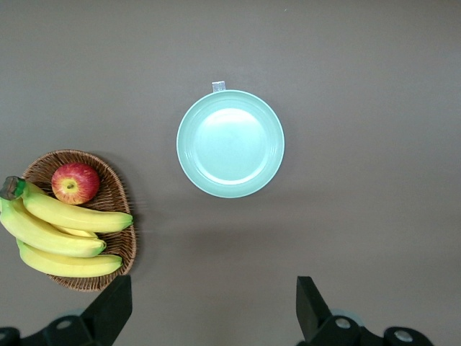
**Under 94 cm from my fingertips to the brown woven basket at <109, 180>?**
yep

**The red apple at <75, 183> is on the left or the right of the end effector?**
left

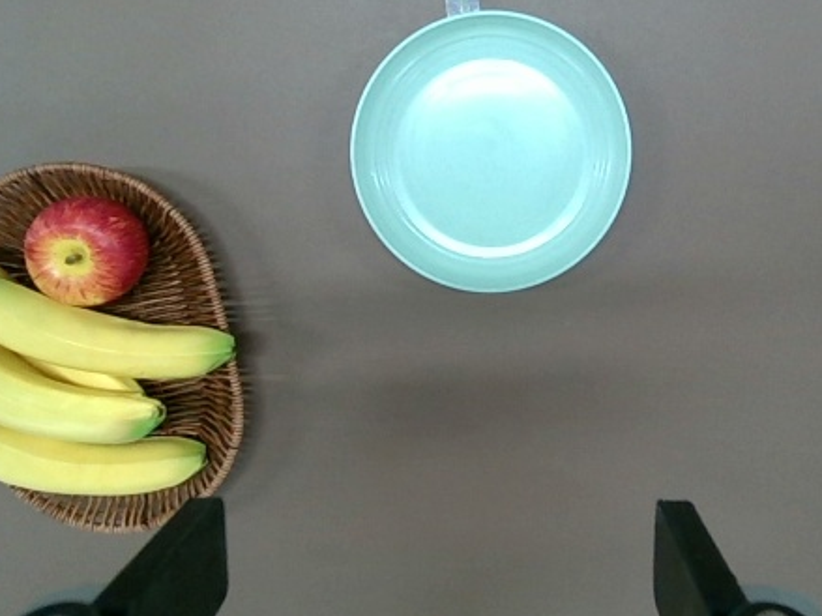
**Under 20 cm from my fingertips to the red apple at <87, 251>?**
nope

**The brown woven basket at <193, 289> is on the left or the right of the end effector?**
left

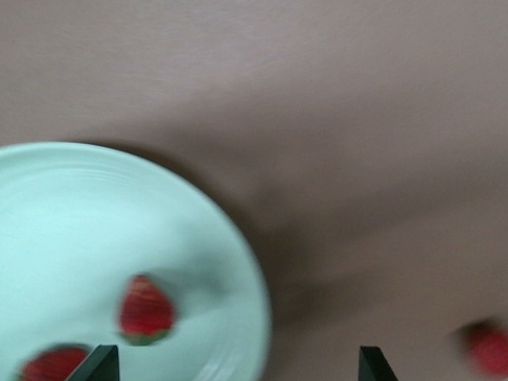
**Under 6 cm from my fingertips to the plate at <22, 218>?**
nope

